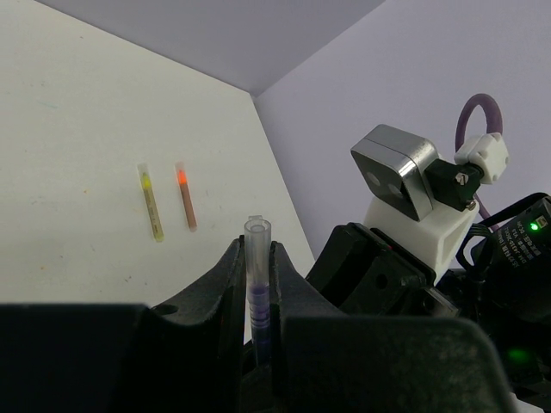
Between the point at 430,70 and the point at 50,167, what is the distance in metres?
0.715

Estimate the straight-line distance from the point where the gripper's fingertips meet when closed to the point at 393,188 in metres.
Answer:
0.075

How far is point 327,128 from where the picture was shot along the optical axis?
834mm

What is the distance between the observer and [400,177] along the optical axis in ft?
0.514

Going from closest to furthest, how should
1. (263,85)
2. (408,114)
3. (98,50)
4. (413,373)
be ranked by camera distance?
(413,373) < (98,50) < (408,114) < (263,85)

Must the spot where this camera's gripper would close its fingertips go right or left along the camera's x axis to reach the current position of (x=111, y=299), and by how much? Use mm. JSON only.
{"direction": "left", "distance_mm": 183}

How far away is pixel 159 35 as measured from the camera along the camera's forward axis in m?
0.613

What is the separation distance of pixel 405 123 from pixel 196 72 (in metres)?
0.468

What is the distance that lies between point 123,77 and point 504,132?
0.700m

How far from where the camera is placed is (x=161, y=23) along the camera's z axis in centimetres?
58.8

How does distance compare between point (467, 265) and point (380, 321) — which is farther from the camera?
point (467, 265)

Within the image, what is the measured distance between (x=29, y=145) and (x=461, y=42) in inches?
30.28

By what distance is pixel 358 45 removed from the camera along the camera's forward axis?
788 millimetres

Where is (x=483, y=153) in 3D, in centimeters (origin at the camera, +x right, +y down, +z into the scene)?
(9.4, -2.5, 15.0)

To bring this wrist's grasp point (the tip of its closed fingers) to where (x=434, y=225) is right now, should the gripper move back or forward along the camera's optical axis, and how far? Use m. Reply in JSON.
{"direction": "forward", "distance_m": 0.020}

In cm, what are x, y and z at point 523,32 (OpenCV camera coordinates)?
(46.4, -32.9, 62.3)

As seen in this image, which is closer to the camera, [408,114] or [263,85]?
[408,114]

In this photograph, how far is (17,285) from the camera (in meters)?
0.322

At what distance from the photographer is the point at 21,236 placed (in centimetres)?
34.1

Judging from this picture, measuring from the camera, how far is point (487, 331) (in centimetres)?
20.8

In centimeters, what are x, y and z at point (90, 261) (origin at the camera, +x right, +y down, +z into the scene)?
(-21.2, 6.1, 38.6)

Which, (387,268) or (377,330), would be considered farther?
(387,268)

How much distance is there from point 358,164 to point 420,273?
2.58 inches

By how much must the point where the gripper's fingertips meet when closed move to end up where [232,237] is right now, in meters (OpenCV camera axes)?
(-0.068, 0.034, 0.454)

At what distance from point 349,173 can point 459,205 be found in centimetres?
66.4

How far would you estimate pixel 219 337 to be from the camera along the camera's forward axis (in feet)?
0.233

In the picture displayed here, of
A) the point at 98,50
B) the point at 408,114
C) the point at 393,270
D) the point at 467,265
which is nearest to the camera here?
the point at 393,270
